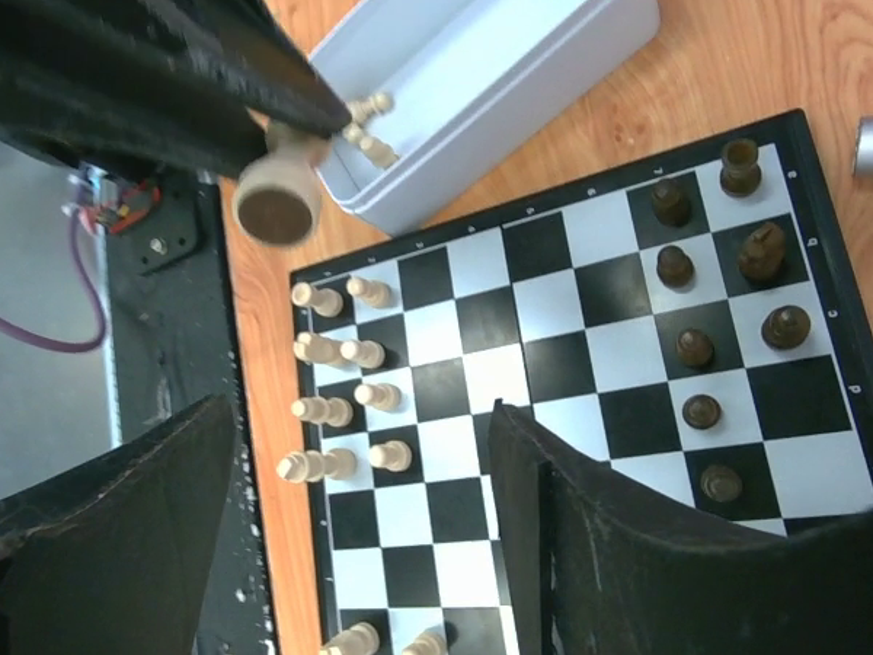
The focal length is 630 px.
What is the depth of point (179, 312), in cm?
46.4
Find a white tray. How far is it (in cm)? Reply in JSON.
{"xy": [486, 57], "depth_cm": 36.9}
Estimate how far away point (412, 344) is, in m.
0.349
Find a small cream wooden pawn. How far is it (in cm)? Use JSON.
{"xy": [319, 297], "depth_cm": 36.0}
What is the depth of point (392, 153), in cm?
36.6
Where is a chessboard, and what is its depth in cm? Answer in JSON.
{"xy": [632, 303], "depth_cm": 29.5}
